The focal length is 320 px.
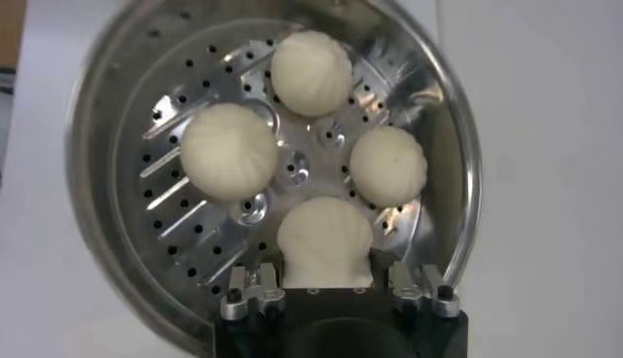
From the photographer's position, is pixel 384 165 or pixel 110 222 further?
pixel 384 165

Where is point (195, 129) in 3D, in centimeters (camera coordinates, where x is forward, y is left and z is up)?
(22.4, 8.3, 3.9)

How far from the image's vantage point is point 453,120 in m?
0.293

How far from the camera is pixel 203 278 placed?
250 mm

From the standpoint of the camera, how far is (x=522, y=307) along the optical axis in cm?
43.9

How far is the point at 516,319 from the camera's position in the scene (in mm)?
435

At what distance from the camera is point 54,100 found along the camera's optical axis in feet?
1.208

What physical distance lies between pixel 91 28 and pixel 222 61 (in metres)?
0.237

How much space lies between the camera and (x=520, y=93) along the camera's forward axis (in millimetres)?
510

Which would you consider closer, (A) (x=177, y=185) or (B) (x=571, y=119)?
(A) (x=177, y=185)

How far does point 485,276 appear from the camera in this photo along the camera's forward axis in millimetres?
450

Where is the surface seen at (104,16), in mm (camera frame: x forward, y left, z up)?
(399, 264, 213)

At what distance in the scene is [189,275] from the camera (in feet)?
0.815

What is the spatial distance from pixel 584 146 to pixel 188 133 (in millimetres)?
623

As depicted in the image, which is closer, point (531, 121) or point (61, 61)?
point (61, 61)

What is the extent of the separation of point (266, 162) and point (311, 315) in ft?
0.394

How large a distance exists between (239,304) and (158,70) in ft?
0.695

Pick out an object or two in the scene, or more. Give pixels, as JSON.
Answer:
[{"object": "steamed baozi", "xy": [324, 243]}]
